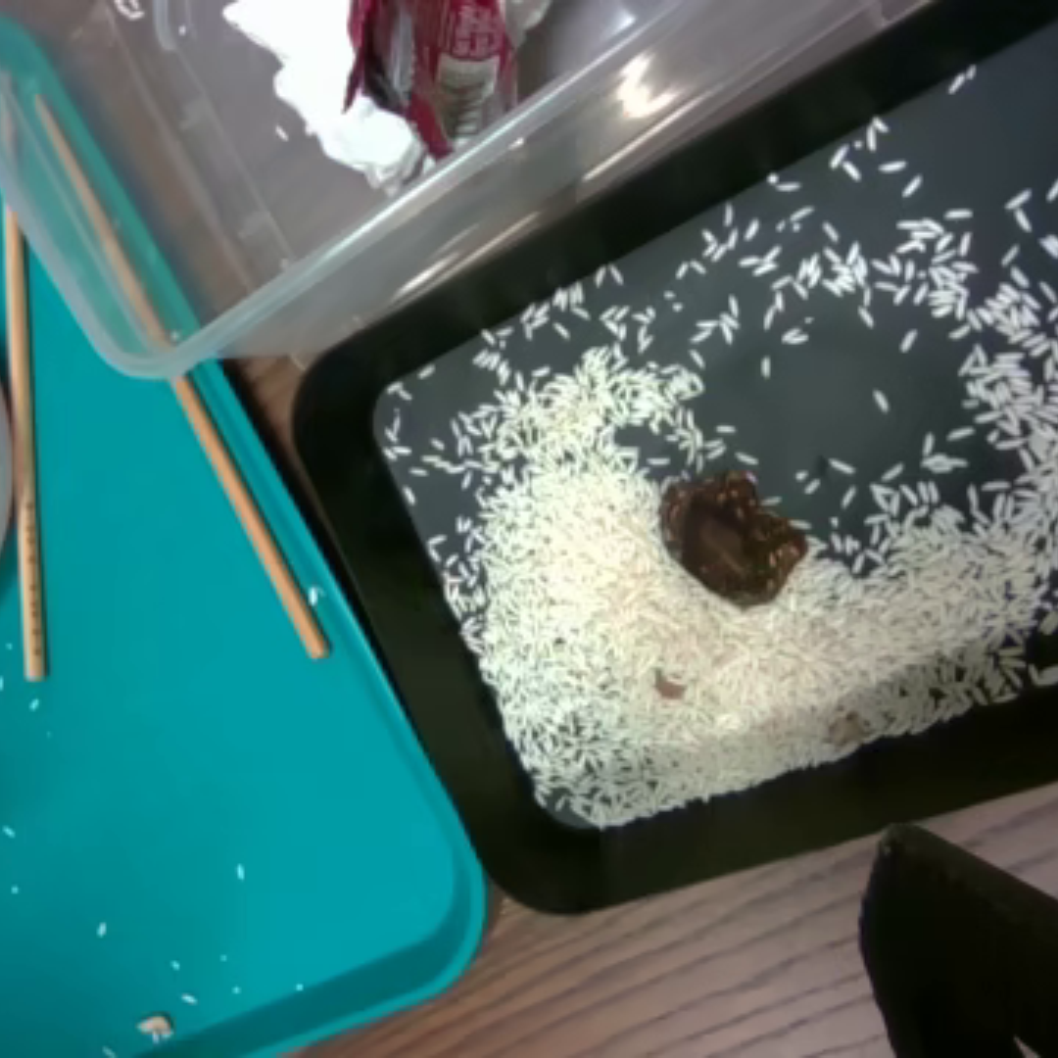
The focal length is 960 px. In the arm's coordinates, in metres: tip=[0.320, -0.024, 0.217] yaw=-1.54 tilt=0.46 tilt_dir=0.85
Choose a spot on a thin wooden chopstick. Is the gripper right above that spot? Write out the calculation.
Thin wooden chopstick: at (207, 430)
Spot straight below the gripper: (647, 560)
Offset right in the image: about -0.160 m
Offset up in the image: about 0.039 m
Image right, in the arm's axes = (cos(yaw), sin(yaw)) = (cos(-1.54), sin(-1.54)) = (0.031, -1.000)
Image up, in the arm's axes = (-sin(yaw), cos(yaw)) = (1.000, 0.031)
Move = offset right * image right + offset up * image up = -0.160 * (0.031, -1.000) + 0.039 * (1.000, 0.031) = (0.034, 0.161) m
Target = tip + move = (0.320, -0.024) + (0.034, 0.161) = (0.354, 0.137) m
Distance to move = sqrt(0.034^2 + 0.161^2) = 0.165 m
Lined up (within 0.02 m)? 0.165 >= 0.02, so no
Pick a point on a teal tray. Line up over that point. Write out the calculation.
Teal tray: at (186, 806)
Spot straight below the gripper: (647, 560)
Offset right in the image: about -0.174 m
Offset up in the image: about -0.110 m
Image right, in the arm's axes = (cos(yaw), sin(yaw)) = (cos(-1.54), sin(-1.54)) = (0.031, -1.000)
Image up, in the arm's axes = (-sin(yaw), cos(yaw)) = (1.000, 0.031)
Move = offset right * image right + offset up * image up = -0.174 * (0.031, -1.000) + (-0.110) * (1.000, 0.031) = (-0.115, 0.171) m
Target = tip + move = (0.320, -0.024) + (-0.115, 0.171) = (0.205, 0.147) m
Distance to move = sqrt((-0.115)^2 + 0.171^2) = 0.206 m
Lined up already (within 0.02 m)? 0.206 >= 0.02, so no
